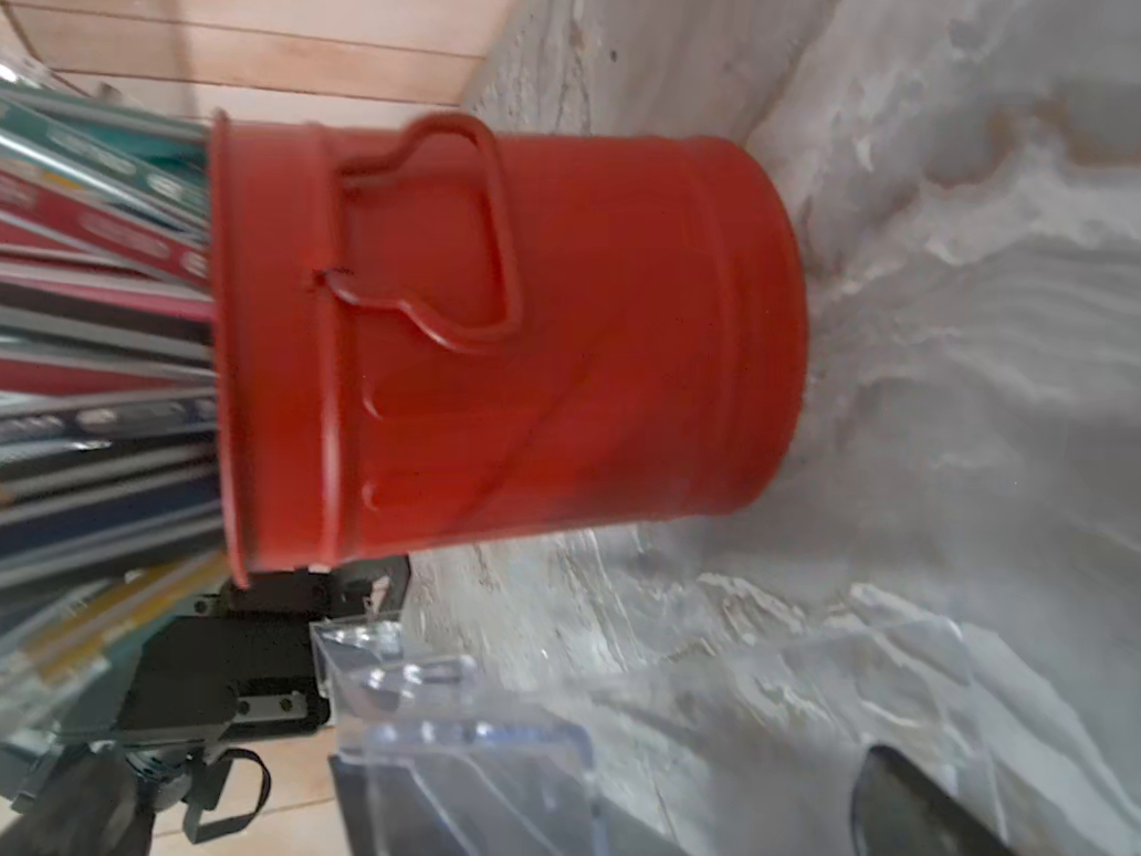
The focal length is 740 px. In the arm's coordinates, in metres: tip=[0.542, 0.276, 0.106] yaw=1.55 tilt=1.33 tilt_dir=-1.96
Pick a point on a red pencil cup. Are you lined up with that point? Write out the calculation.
Red pencil cup: at (512, 337)
Spot straight below the gripper: (999, 694)
Offset right in the image ~ -0.036 m
Offset up in the image ~ 0.051 m
Image right, in the arm's axes = (cos(yaw), sin(yaw)) = (cos(1.55), sin(1.55)) = (0.021, 1.000)
Image up, in the arm's axes = (-sin(yaw), cos(yaw)) = (-1.000, 0.021)
Move = offset right * image right + offset up * image up = -0.036 * (0.021, 1.000) + 0.051 * (-1.000, 0.021) = (-0.052, -0.035) m
Goal = tip + move = (0.542, 0.276) + (-0.052, -0.035) = (0.490, 0.241) m
Length of the move = sqrt((-0.052)**2 + (-0.035)**2) = 0.063 m
Lined up (within 0.02 m)? 0.063 >= 0.02, so no
